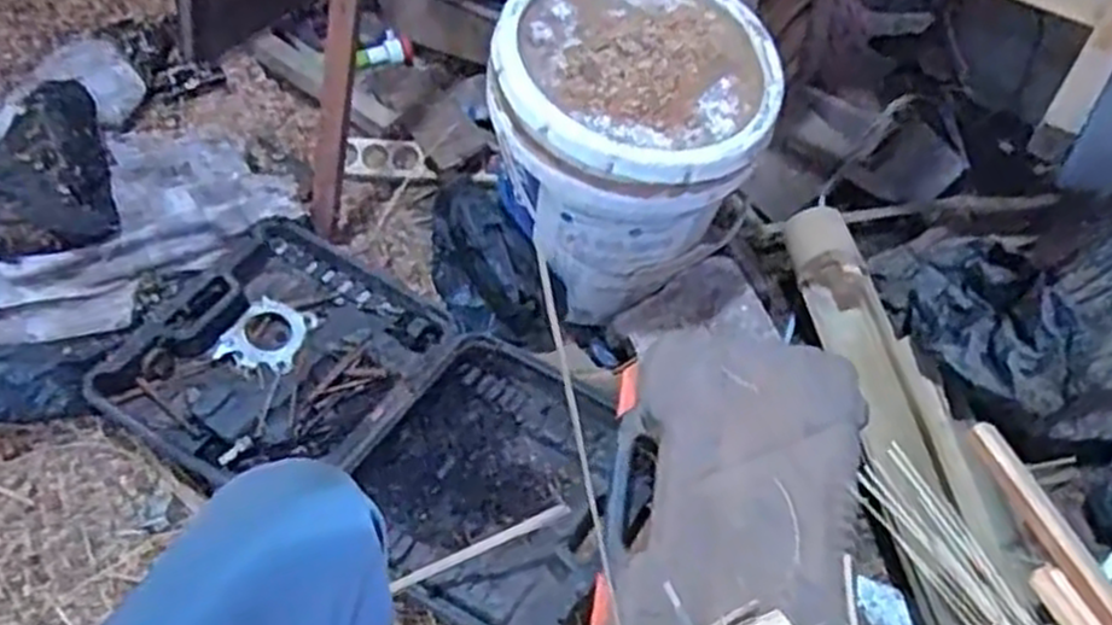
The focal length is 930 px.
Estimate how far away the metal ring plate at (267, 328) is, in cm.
107.0
